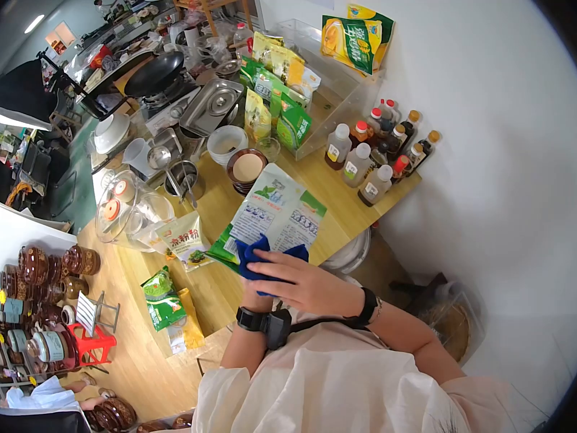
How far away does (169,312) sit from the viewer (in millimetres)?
609

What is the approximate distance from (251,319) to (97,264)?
6.889 ft

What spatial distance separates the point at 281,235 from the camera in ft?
1.172

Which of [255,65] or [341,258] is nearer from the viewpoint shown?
[255,65]

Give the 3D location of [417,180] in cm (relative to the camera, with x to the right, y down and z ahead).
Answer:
(52.5, -14.7, 78.0)

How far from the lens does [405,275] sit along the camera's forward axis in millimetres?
1272

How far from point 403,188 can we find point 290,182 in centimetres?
55.4

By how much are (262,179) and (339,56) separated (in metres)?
0.567

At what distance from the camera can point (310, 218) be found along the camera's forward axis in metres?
0.391

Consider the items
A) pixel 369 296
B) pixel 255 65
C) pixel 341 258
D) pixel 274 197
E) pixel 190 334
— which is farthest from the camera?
pixel 341 258

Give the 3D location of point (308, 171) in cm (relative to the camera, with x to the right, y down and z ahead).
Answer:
(7.3, -16.3, 79.1)

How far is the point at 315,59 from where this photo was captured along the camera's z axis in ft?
2.347

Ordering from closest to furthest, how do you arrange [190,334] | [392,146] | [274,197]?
1. [274,197]
2. [190,334]
3. [392,146]

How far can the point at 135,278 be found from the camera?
0.692 m

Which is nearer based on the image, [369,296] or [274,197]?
[369,296]

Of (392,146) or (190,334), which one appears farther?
(392,146)

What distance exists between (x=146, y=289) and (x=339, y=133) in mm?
822

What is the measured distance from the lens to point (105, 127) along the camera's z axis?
72.2cm

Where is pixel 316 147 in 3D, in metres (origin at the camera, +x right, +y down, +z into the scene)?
(0.103, -0.251, 0.778)

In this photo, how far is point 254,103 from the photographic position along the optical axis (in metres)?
0.709

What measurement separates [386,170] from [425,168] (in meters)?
0.322

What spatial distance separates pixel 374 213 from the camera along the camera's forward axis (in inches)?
28.82

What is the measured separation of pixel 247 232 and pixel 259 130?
0.530 m
